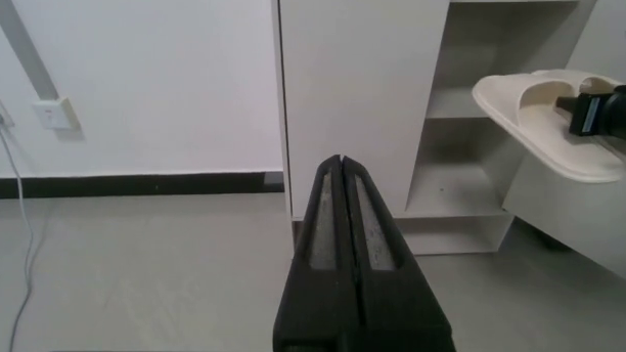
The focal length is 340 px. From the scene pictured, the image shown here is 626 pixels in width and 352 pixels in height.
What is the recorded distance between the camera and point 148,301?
2.060ft

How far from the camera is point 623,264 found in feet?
1.612

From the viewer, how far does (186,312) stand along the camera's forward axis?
611mm

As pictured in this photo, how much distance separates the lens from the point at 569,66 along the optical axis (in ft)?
1.539

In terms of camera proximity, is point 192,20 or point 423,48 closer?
point 423,48

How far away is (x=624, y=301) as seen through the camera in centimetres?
63.5

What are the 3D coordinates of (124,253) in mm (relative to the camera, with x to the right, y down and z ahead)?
(-406, 166, 707)

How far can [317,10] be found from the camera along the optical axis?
40.6cm

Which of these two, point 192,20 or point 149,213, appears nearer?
point 192,20

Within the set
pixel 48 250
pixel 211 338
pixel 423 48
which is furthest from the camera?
pixel 48 250

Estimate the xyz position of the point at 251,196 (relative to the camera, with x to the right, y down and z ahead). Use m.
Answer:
(-0.153, 0.052, 0.823)

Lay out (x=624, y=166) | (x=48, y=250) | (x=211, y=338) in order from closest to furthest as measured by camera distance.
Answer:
(x=624, y=166)
(x=211, y=338)
(x=48, y=250)

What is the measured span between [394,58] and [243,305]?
0.499 metres

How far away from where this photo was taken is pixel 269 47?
2.163 ft

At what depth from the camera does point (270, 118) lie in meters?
0.746

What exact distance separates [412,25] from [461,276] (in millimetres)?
508

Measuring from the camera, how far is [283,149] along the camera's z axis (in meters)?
0.519

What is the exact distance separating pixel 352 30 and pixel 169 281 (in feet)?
1.877

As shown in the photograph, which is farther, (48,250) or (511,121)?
(48,250)

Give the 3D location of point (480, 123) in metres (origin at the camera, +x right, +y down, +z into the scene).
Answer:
(0.370, -0.117, 0.731)

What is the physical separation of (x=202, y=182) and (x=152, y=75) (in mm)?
270

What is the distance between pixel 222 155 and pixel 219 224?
0.165m

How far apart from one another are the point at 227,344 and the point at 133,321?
18.5 cm
